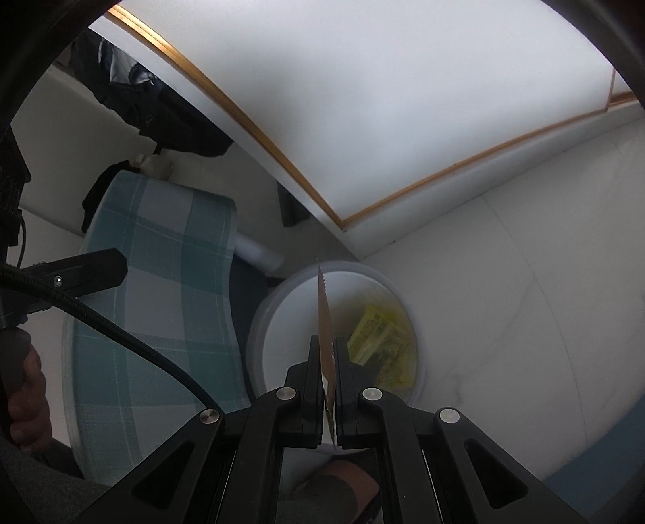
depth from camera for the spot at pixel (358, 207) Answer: 365 mm
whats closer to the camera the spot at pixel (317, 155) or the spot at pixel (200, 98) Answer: The spot at pixel (200, 98)
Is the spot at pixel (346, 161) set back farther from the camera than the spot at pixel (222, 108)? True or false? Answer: True
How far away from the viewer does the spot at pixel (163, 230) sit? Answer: 261 mm
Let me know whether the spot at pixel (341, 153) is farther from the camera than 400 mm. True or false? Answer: False
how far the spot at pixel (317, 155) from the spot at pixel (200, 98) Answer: 146 mm
